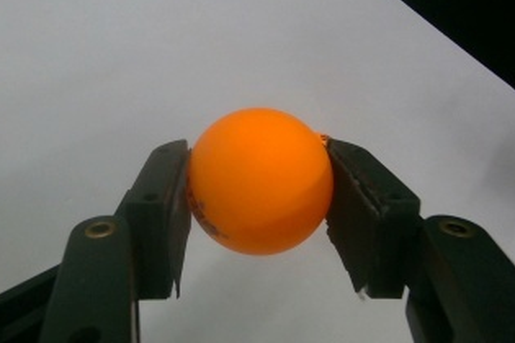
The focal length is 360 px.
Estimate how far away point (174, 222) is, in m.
0.076
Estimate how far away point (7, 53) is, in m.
0.232
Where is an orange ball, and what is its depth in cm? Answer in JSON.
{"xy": [259, 165], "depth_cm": 7.1}
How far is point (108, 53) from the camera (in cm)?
26.1
